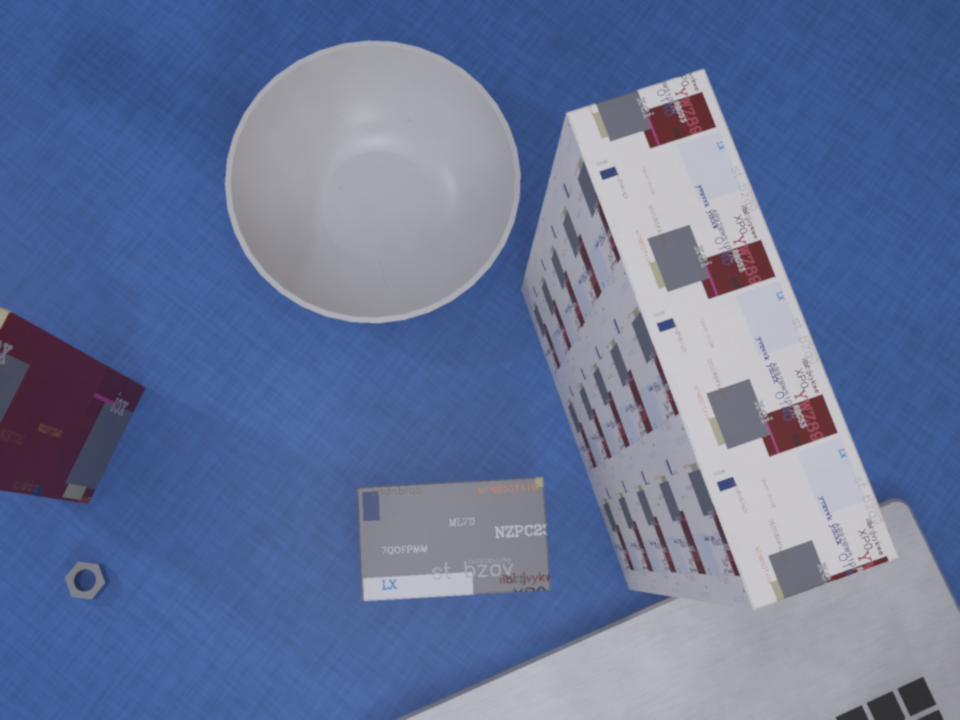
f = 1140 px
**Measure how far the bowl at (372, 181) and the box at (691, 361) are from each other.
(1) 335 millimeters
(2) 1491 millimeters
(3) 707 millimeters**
(1) 335 millimeters

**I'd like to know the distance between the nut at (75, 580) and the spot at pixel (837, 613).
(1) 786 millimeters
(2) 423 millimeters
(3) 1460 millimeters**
(2) 423 millimeters

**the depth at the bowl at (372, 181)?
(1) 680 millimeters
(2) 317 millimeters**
(1) 680 millimeters

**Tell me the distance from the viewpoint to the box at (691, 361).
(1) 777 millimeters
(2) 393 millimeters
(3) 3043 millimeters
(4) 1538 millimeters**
(2) 393 millimeters

